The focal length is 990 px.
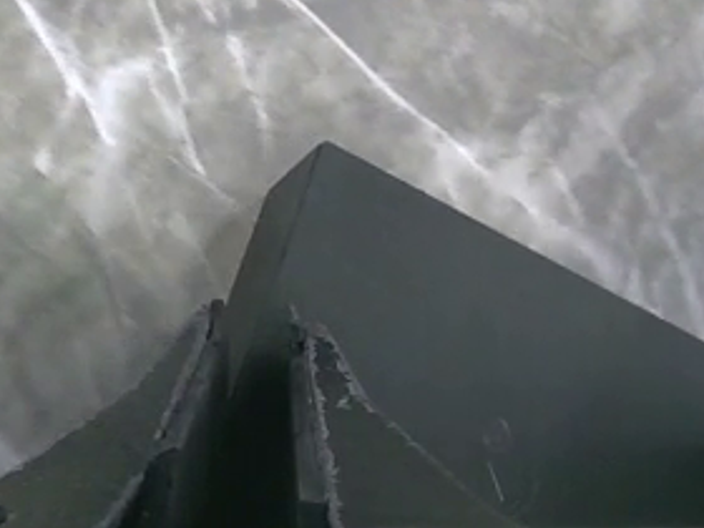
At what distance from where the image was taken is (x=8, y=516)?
76 mm

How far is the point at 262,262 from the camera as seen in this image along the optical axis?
0.545 feet

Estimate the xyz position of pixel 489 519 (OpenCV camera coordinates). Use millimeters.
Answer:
(11, 20, 79)

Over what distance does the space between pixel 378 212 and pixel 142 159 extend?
0.045m

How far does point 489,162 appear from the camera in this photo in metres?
0.219

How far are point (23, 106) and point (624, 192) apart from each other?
0.140m

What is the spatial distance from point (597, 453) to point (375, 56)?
94 millimetres

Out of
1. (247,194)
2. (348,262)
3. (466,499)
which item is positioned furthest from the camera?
(247,194)

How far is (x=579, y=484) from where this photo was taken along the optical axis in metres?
0.172

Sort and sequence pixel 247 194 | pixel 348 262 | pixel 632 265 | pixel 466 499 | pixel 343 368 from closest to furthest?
1. pixel 466 499
2. pixel 343 368
3. pixel 348 262
4. pixel 247 194
5. pixel 632 265

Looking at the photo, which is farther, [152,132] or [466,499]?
[152,132]

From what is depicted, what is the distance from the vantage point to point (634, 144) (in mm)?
243

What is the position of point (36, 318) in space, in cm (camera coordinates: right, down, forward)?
(-5.2, 0.9, 16.1)

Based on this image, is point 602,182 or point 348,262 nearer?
point 348,262

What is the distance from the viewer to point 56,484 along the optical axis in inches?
3.34

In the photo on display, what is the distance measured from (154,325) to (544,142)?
0.105 meters

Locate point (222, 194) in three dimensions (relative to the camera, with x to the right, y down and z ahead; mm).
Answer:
(-24, -13, 184)

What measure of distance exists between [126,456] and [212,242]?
8.9 centimetres

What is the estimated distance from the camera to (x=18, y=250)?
6.40 inches

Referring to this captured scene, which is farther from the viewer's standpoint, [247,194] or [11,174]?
[247,194]

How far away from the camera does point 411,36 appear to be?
218 millimetres

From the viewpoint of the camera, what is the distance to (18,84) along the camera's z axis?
0.559 ft
